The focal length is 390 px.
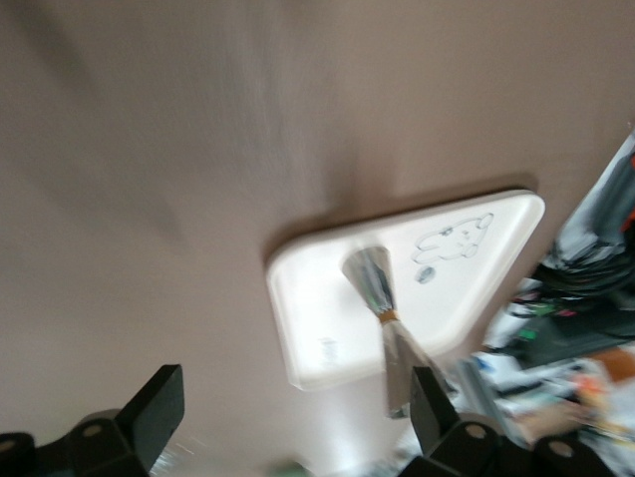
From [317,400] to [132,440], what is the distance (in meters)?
0.529

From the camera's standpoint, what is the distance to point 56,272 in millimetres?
234

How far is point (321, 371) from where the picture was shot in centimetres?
49.2

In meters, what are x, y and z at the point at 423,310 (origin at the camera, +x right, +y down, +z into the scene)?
(0.117, 0.080, 0.425)

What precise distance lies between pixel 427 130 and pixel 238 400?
0.427 meters

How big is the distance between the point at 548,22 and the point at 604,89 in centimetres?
7.9

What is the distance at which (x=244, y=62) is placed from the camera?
16.5 centimetres

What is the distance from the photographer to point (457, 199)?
0.931 ft

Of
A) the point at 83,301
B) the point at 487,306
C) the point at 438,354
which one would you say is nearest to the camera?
the point at 83,301

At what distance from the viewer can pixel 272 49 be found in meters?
0.164

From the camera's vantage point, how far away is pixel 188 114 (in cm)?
17.7

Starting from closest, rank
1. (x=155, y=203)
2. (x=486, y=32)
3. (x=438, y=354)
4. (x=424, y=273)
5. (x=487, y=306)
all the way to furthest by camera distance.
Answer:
(x=486, y=32)
(x=155, y=203)
(x=424, y=273)
(x=487, y=306)
(x=438, y=354)

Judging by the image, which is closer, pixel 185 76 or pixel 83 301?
pixel 185 76

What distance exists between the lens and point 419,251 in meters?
0.322

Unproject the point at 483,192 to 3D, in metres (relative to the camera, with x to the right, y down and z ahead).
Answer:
(0.124, -0.034, 0.286)

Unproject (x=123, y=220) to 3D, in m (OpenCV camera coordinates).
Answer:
(-0.108, -0.010, 0.216)

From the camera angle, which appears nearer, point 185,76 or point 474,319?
point 185,76

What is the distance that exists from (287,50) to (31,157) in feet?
0.406

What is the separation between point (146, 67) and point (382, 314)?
0.702 ft

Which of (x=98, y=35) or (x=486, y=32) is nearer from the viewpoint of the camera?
(x=98, y=35)

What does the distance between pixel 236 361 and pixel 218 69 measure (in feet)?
1.039

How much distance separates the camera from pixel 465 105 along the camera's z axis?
8.48 inches

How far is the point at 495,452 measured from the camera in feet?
0.318
